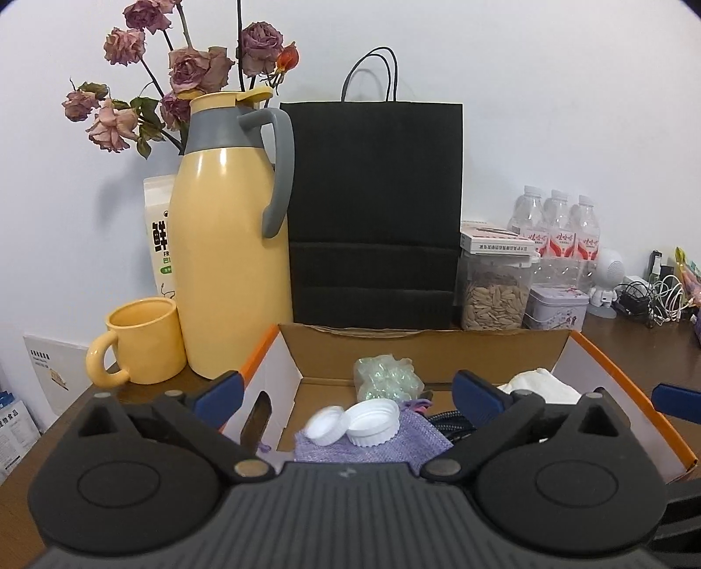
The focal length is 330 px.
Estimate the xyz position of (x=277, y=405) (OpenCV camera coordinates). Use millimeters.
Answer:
(-63, 99, 271)

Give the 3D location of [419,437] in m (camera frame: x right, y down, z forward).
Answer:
(0.046, 0.094, 0.195)

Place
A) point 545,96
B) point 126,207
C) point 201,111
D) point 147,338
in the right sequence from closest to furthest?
point 201,111
point 147,338
point 545,96
point 126,207

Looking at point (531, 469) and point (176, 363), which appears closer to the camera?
point (531, 469)

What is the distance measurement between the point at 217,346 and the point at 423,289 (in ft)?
0.924

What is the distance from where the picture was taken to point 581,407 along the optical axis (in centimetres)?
7.4

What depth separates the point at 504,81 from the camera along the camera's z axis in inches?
17.48

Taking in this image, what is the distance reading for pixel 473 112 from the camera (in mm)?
470

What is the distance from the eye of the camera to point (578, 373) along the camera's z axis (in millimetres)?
272

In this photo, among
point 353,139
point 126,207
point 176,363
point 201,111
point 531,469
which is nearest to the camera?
point 531,469

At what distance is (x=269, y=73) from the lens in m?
0.322

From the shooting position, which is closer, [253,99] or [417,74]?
[253,99]

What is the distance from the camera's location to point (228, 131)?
0.283 meters

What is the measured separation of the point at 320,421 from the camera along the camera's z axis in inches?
8.37

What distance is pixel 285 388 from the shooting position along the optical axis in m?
0.297

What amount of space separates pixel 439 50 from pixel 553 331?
0.482 metres

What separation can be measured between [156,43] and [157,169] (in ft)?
0.910

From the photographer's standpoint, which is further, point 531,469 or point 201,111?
point 201,111

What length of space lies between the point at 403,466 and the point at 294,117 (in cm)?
44.3

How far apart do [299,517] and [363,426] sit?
0.166 meters

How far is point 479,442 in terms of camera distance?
0.222ft

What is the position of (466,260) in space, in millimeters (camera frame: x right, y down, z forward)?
(163, -44, 435)

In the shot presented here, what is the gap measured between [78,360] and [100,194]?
47.0 cm
